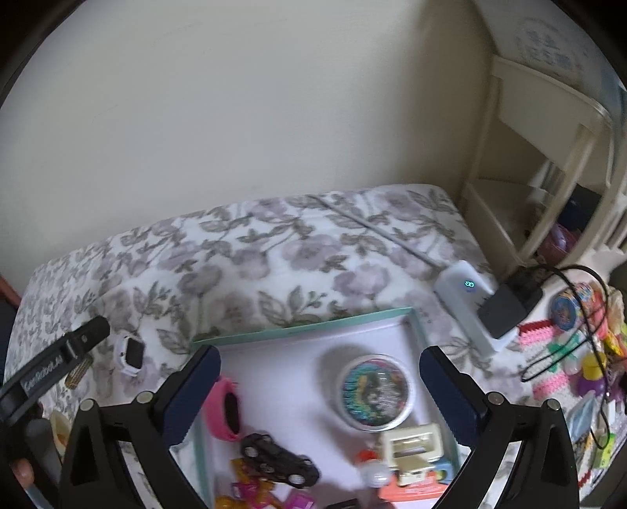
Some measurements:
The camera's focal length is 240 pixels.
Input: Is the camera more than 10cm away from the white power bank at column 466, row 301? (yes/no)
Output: Yes
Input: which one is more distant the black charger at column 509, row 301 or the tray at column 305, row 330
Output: The tray
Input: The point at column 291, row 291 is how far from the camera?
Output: 28.5cm
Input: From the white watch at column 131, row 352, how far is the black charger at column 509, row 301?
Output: 41.3cm
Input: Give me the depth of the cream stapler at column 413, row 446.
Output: 15.2cm
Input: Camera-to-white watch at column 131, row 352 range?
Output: 22.4cm
